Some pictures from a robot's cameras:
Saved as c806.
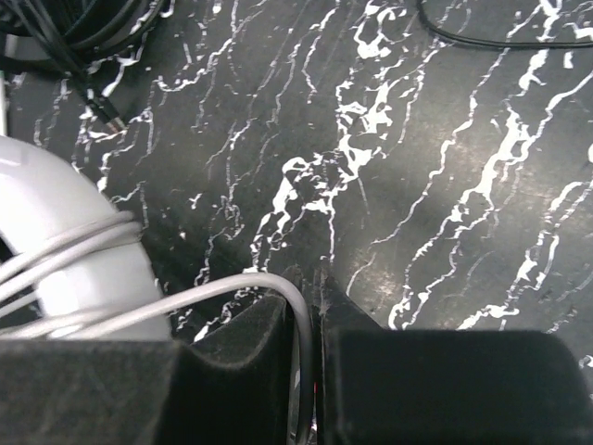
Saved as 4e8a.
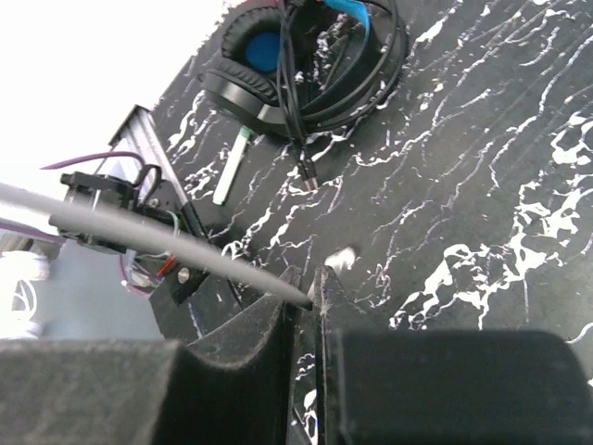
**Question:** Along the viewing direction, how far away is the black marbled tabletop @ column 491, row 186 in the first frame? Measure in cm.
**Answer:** 29.1 cm

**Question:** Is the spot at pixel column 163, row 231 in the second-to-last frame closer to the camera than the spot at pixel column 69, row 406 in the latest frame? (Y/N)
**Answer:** N

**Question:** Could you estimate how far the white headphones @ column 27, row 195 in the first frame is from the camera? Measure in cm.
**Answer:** 13.4 cm

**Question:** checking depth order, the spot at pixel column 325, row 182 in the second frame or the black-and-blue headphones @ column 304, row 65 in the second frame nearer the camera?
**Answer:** the spot at pixel column 325, row 182 in the second frame

